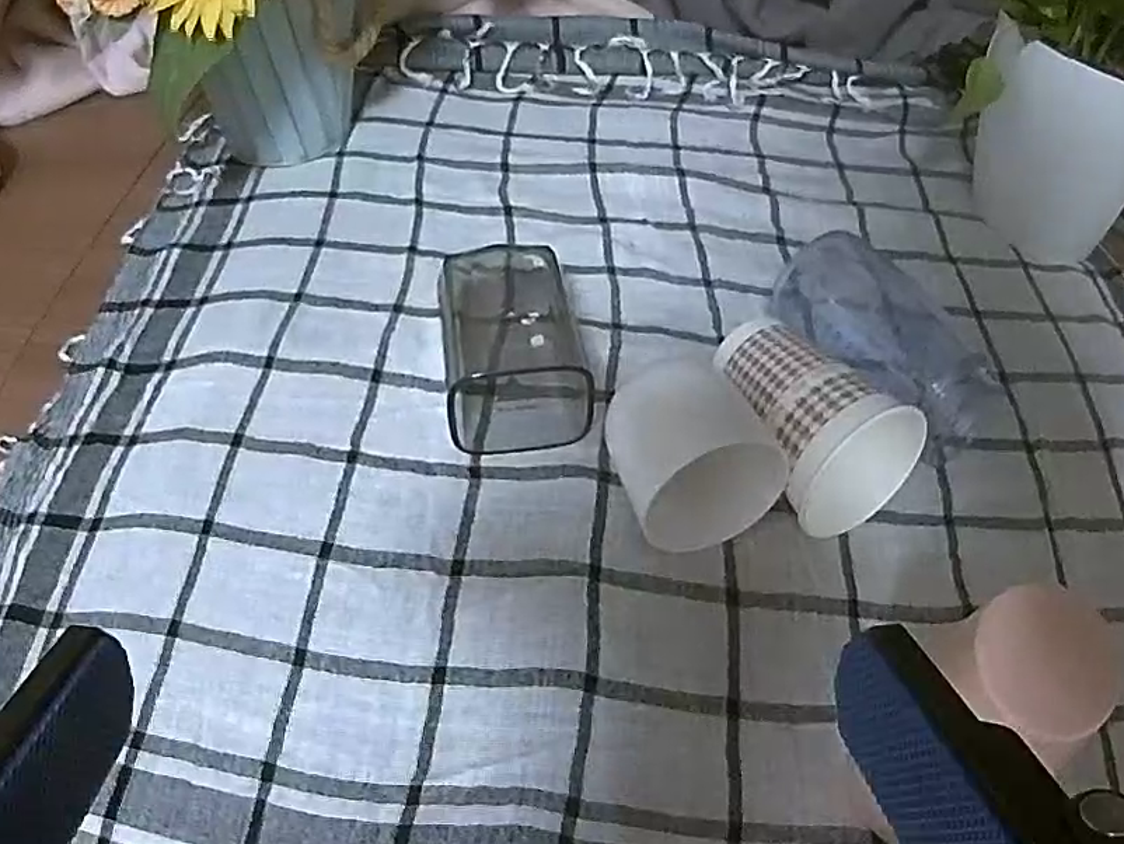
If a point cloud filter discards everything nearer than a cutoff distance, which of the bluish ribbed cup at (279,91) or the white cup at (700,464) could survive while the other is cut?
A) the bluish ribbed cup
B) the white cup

A)

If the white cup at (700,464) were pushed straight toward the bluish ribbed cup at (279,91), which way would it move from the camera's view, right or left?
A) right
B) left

B)

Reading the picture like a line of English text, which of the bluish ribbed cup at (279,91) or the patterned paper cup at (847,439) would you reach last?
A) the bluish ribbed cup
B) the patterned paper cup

B)

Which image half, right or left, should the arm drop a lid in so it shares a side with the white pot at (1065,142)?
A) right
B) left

A)

